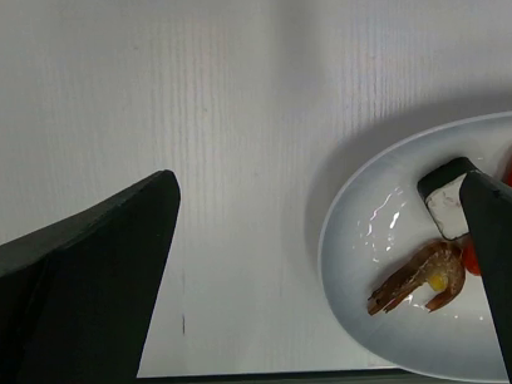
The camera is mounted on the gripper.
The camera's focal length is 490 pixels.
Q1. Panning which way, left or right, would be a mistake if you want the shrimp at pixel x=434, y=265 centred in the shot?
A1. left

Q2. Suppose someone nudged the shrimp farther from the gripper. In the camera's view, would it shift left or right?
A2. right

